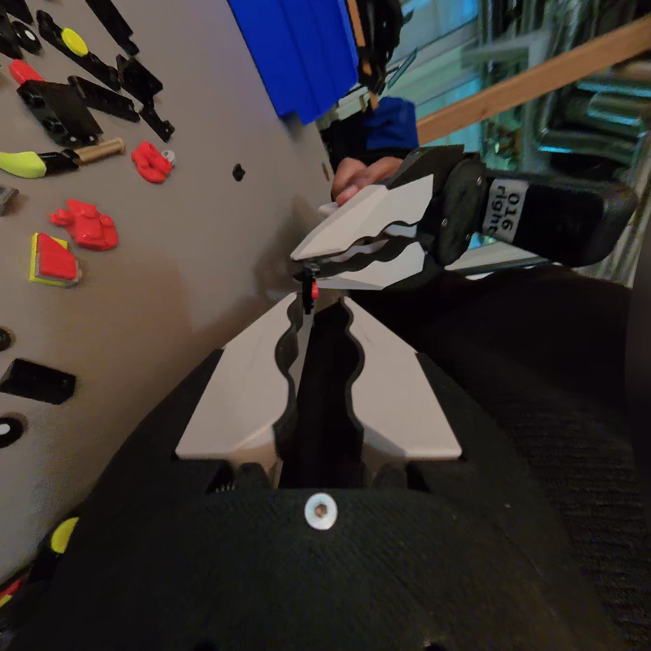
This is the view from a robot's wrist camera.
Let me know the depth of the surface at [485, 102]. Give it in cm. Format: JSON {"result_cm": 218.4}
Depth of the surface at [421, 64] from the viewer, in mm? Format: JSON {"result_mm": 4454}
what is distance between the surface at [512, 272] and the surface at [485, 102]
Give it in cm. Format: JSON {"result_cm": 273.6}
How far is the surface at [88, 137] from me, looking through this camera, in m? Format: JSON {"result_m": 0.107}
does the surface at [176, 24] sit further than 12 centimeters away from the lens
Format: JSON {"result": true}
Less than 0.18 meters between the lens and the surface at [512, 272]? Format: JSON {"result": false}
